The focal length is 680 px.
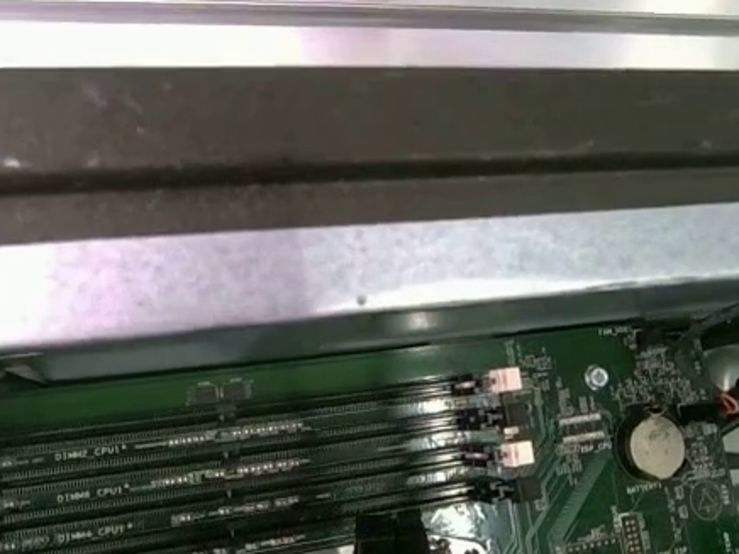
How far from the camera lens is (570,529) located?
0.675 ft

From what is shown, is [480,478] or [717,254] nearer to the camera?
[717,254]

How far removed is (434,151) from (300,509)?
0.155 metres

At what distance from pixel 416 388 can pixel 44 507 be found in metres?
0.105

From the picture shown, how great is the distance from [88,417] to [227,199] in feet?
0.494

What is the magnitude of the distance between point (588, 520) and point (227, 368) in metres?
0.120

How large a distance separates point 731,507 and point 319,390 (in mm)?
144

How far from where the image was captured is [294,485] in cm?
18.5

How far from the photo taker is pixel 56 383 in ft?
0.575

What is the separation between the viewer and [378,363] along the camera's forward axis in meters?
0.199

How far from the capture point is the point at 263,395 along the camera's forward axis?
0.618ft

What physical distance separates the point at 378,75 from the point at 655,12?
0.911 ft

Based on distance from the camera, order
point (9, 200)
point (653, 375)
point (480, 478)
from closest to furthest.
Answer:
1. point (9, 200)
2. point (480, 478)
3. point (653, 375)

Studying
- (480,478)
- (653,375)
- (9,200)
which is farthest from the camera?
(653,375)

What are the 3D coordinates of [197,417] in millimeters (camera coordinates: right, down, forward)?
(-47, 38, 182)

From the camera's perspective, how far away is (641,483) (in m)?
0.215

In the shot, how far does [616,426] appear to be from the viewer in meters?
0.217

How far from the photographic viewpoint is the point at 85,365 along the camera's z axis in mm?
172

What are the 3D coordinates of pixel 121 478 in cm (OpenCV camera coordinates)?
(-6.5, 5.3, 17.4)

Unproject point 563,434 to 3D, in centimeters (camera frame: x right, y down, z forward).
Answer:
(6.1, 4.9, 21.2)

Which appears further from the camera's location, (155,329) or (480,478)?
(480,478)

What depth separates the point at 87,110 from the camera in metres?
0.043
